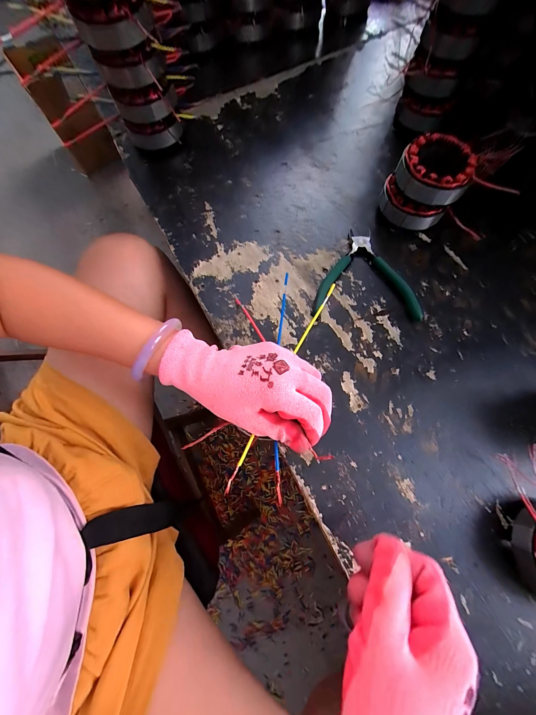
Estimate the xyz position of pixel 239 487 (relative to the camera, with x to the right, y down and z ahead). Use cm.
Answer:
(-8.4, 38.1, 79.2)

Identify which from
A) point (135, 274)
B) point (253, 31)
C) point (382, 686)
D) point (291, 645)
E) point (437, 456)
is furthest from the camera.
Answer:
point (291, 645)

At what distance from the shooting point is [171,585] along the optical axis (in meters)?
0.346

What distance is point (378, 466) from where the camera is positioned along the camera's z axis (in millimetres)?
282

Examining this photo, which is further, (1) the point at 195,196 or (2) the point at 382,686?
(1) the point at 195,196

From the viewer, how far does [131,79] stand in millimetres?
357

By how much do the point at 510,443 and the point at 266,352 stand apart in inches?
11.02

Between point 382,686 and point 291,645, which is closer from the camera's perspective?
point 382,686

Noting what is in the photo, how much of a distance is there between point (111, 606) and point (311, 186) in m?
0.573

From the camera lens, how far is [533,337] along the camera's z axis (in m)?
0.325

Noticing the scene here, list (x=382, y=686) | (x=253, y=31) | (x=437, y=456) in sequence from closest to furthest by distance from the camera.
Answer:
(x=382, y=686), (x=437, y=456), (x=253, y=31)

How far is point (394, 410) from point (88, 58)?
0.593 metres

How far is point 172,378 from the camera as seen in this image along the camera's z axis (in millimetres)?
235

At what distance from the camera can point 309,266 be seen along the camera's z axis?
36.4 centimetres

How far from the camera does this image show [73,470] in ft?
1.021

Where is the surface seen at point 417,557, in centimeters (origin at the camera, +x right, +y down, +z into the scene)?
(10.1, 13.5, 18.2)

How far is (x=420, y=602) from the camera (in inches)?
6.51

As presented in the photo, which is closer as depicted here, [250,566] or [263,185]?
[263,185]

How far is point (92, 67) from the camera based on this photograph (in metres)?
0.364

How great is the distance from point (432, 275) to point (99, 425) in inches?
19.72

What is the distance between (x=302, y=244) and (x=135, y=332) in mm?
252

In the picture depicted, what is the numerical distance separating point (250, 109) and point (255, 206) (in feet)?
0.682

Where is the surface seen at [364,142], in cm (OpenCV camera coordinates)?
(15.8, -35.3, 44.4)
